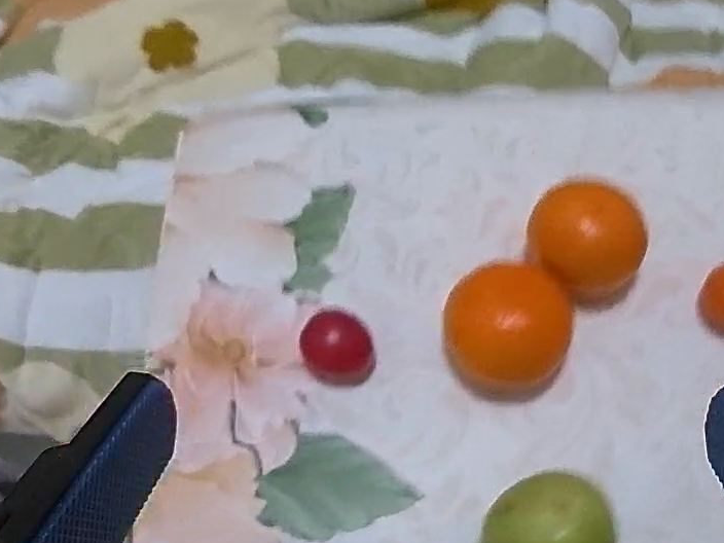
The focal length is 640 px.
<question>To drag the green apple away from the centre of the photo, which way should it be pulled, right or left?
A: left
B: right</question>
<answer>B</answer>
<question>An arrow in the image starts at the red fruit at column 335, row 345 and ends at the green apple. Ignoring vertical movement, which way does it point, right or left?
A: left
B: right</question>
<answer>B</answer>
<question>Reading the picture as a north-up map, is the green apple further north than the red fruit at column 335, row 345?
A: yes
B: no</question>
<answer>B</answer>
